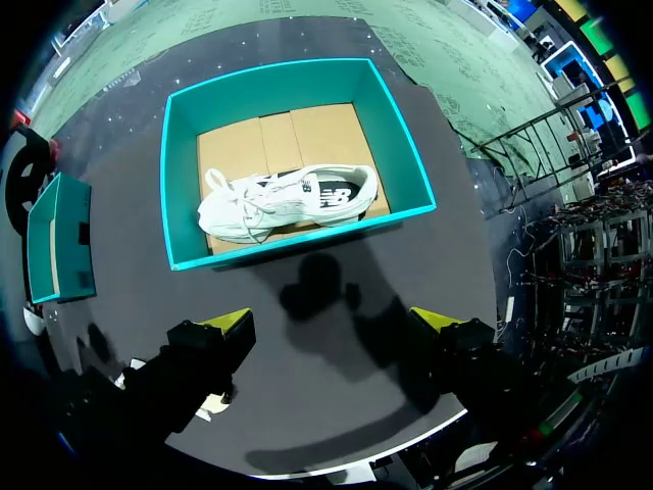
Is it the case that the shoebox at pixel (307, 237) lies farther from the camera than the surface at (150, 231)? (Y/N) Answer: N
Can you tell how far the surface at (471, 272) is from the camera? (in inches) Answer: 17.3 inches
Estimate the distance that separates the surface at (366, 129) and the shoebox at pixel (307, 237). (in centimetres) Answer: 28.9 centimetres
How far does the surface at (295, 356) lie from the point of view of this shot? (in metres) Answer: 0.357 metres
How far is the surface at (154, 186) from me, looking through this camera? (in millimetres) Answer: 346 millimetres
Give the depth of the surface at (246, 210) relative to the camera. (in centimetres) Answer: 28.7 centimetres
